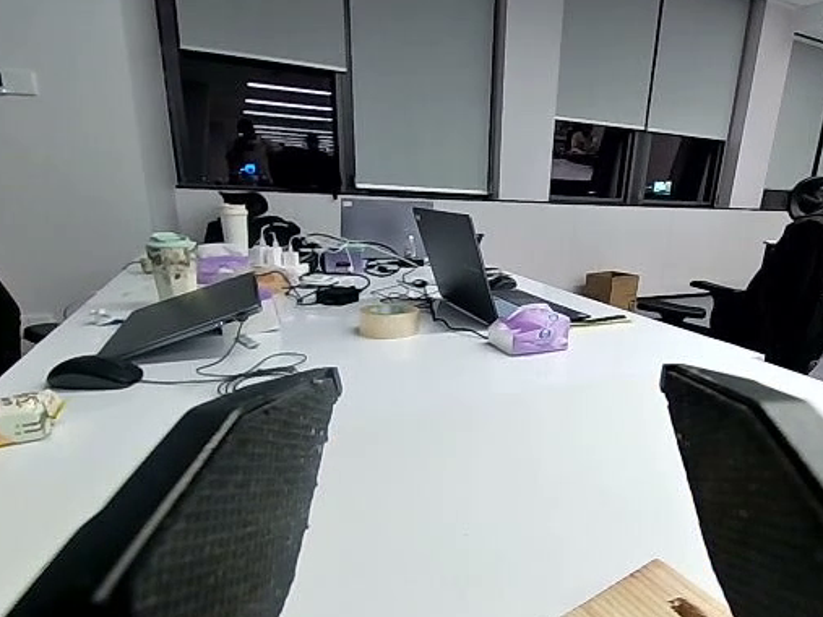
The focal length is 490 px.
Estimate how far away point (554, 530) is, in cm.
40.6
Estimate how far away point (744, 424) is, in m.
0.071
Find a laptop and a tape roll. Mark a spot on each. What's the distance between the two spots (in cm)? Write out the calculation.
Laptop: pixel (456, 265), depth ~ 104.0 cm
Tape roll: pixel (388, 320), depth ~ 88.7 cm
Gap in the image plane ~ 17.0 cm
Depth gap = 104.0 - 88.7 = 15.3 cm
Total distance = sqrt(gap in the image plane**2 + depth gap**2) = sqrt(17.0**2 + 15.3**2) = 22.9 cm
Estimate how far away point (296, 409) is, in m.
0.080
